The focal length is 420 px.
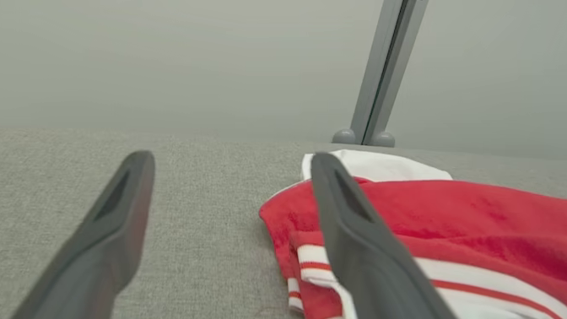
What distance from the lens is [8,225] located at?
0.807 feet

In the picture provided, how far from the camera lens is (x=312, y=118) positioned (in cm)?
71.5

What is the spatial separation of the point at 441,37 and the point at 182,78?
41.7 cm

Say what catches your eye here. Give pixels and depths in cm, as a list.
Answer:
- garment (549,241): 22.5 cm

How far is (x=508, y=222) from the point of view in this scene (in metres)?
0.260

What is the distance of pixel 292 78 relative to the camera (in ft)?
2.202

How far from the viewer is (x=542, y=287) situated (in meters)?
0.214

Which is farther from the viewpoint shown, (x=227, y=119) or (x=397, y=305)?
(x=227, y=119)

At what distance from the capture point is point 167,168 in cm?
33.4

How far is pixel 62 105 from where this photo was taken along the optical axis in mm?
648

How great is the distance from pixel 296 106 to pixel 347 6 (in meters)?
0.179

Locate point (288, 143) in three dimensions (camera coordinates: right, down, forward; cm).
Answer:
(0.4, -1.5, 40.6)

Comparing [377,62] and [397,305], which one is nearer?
[397,305]

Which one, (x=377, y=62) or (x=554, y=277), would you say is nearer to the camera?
(x=554, y=277)

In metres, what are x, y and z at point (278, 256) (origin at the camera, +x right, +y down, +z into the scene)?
(-0.004, 0.058, 0.250)

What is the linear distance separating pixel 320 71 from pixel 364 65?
7.3 centimetres

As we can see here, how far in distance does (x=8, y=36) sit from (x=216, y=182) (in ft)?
1.620

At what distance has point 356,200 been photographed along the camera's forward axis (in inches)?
3.54
